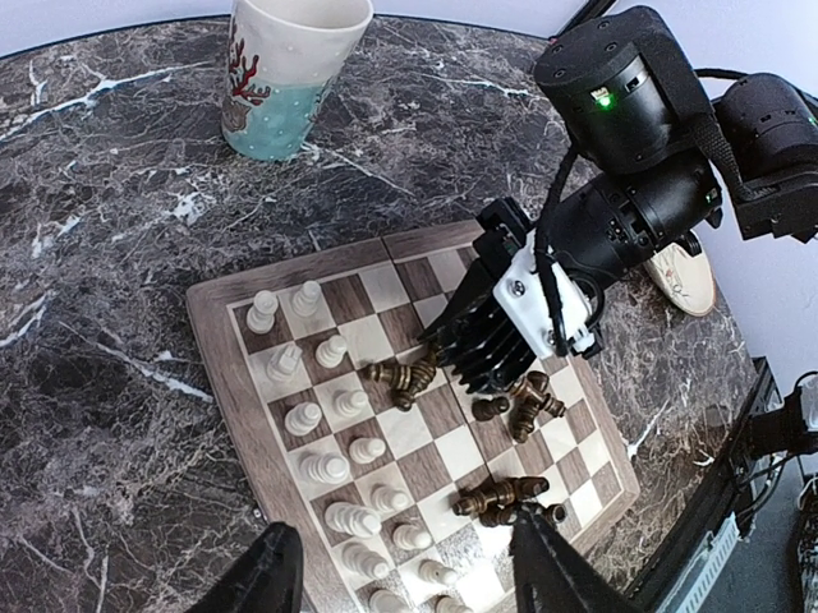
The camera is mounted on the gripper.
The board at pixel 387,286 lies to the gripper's left.
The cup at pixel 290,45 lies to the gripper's left.
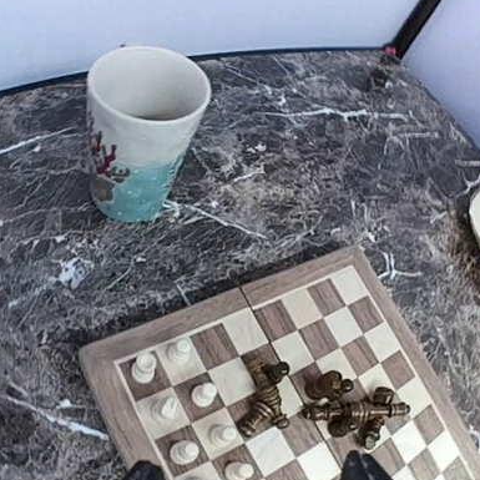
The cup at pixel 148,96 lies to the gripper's left.
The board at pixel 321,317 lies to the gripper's right.
